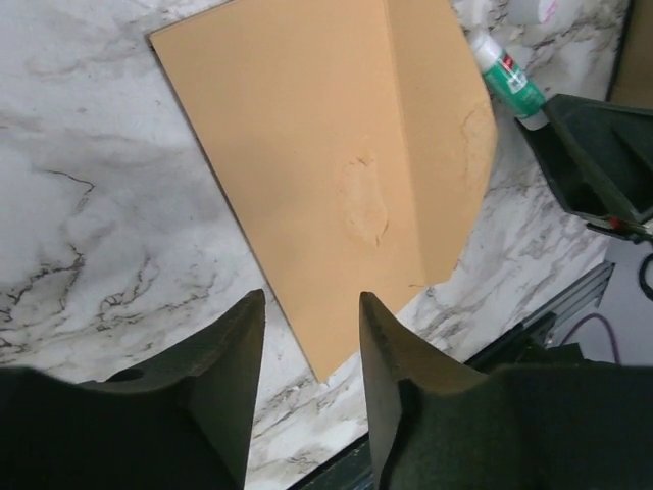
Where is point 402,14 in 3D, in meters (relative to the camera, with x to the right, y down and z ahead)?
(0.035, -0.113, 0.191)

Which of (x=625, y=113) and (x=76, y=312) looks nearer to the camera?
(x=76, y=312)

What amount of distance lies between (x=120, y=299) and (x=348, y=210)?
12.2 cm

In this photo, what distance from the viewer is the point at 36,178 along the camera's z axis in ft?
0.42

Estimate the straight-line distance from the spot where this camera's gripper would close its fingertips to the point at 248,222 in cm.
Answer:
5.6

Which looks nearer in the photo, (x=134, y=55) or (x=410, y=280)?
(x=134, y=55)

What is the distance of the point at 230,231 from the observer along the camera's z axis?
0.18 metres

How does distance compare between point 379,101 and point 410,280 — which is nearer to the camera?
point 379,101

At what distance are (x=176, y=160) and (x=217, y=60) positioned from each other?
4.0 cm

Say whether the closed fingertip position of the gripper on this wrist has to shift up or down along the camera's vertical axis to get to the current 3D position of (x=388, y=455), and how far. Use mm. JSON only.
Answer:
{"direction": "down", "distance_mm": 18}

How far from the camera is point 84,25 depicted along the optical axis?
120 mm

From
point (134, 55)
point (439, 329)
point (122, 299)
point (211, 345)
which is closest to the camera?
point (211, 345)

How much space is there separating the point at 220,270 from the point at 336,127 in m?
0.09

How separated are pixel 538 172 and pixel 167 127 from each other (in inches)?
13.23

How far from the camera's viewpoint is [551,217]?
43.4cm

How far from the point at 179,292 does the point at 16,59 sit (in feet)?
0.32

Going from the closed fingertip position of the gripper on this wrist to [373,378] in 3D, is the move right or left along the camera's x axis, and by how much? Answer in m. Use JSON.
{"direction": "right", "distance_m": 0.017}

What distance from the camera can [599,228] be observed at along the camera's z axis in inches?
10.59

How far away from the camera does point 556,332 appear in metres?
0.62

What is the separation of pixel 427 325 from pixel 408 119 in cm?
18.4

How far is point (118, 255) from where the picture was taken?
0.15m

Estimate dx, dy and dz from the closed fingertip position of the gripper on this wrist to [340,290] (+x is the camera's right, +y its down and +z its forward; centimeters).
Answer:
(1.3, 0.6, 9.8)

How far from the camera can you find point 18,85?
116 millimetres

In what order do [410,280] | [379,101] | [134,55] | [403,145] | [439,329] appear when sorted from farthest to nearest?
[439,329] → [410,280] → [403,145] → [379,101] → [134,55]

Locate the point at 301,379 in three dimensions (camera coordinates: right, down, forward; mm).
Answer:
(-18, 83, 258)

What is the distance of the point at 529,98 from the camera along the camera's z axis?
0.824 feet

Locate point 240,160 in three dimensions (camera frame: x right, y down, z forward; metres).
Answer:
(-0.038, -0.038, 0.169)
